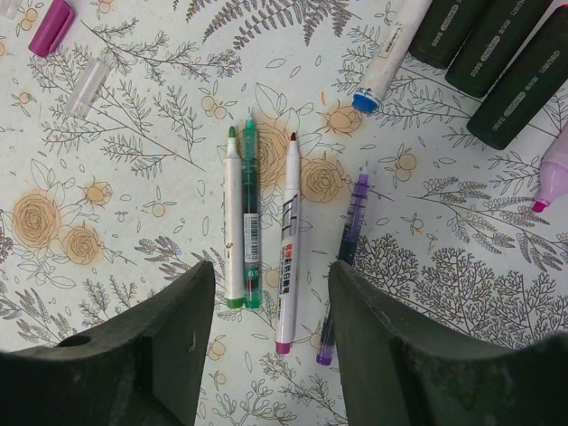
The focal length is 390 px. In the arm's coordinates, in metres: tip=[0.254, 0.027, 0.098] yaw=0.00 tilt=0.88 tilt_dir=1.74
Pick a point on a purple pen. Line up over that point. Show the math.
Purple pen: at (349, 239)
Going straight down, the gripper lands at: (303, 249)
Gap right in the picture ~ 0.029 m
Gap up in the picture ~ 0.007 m
Picture right, in the arm's axes = (cos(yaw), sin(yaw)) = (cos(0.00), sin(0.00)) = (1.000, 0.000)
Picture up, in the arm's axes = (-sin(yaw), cos(yaw)) = (0.000, 1.000)
Move = gap right * picture right + gap up * picture up = 0.029 * (1.000, 0.000) + 0.007 * (0.000, 1.000) = (0.029, 0.007) m
Target = tip + move = (0.254, 0.027) + (0.029, 0.007) = (0.283, 0.034) m
Length of the move = sqrt(0.029**2 + 0.007**2) = 0.030 m
Lined up before the move (within 0.02 m)? 0.030 >= 0.02, so no
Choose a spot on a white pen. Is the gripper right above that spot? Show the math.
White pen: at (292, 203)
Going straight down, the gripper lands at: (303, 249)
Gap right in the picture ~ -0.005 m
Gap up in the picture ~ 0.028 m
Picture right, in the arm's axes = (cos(yaw), sin(yaw)) = (cos(0.00), sin(0.00)) = (1.000, 0.000)
Picture up, in the arm's axes = (-sin(yaw), cos(yaw)) = (0.000, 1.000)
Move = gap right * picture right + gap up * picture up = -0.005 * (1.000, 0.000) + 0.028 * (0.000, 1.000) = (-0.005, 0.028) m
Target = tip + move = (0.254, 0.027) + (-0.005, 0.028) = (0.249, 0.055) m
Length of the move = sqrt((-0.005)**2 + 0.028**2) = 0.028 m
Lined up (within 0.02 m)? 0.028 >= 0.02, so no
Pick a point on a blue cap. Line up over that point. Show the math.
Blue cap: at (363, 103)
Going straight down, the gripper lands at: (303, 249)
Gap right in the picture ~ 0.037 m
Gap up in the picture ~ 0.084 m
Picture right, in the arm's axes = (cos(yaw), sin(yaw)) = (cos(0.00), sin(0.00)) = (1.000, 0.000)
Picture up, in the arm's axes = (-sin(yaw), cos(yaw)) = (0.000, 1.000)
Move = gap right * picture right + gap up * picture up = 0.037 * (1.000, 0.000) + 0.084 * (0.000, 1.000) = (0.037, 0.084) m
Target = tip + move = (0.254, 0.027) + (0.037, 0.084) = (0.291, 0.111) m
Length of the move = sqrt(0.037**2 + 0.084**2) = 0.092 m
Lined up before the move (within 0.02 m)? 0.092 >= 0.02, so no
